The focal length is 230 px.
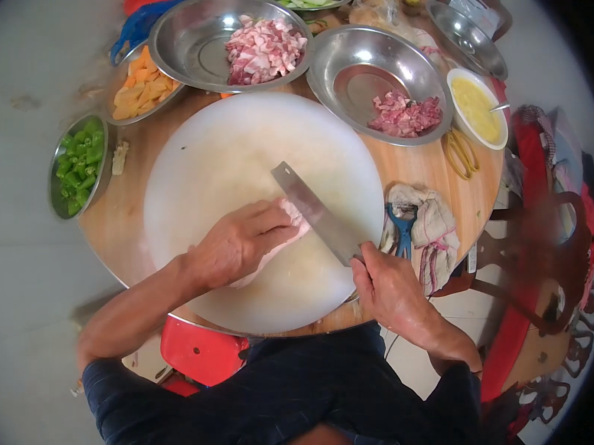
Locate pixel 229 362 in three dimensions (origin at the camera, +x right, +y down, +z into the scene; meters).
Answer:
(-0.216, 0.484, 0.654)

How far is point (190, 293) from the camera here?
0.834 feet

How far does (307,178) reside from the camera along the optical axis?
36.4cm

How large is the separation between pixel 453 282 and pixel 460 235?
47.4 centimetres

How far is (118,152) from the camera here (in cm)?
36.9

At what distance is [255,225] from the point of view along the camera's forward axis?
0.885ft

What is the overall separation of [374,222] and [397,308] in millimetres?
155

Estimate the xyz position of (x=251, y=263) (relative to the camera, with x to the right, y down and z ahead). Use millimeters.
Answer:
(-54, 49, 268)

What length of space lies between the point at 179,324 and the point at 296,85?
77.7cm

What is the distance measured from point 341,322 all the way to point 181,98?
576 millimetres

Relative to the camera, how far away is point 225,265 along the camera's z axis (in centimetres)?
25.8

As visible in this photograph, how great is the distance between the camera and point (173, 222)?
357 millimetres

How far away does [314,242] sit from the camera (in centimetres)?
35.3

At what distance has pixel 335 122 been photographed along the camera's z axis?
1.198ft

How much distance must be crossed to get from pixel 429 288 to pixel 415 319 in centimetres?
17.7

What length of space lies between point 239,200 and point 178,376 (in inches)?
43.51

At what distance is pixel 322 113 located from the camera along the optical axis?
1.209 ft

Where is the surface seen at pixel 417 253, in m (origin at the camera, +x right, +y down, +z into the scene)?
(0.229, 0.057, 0.385)
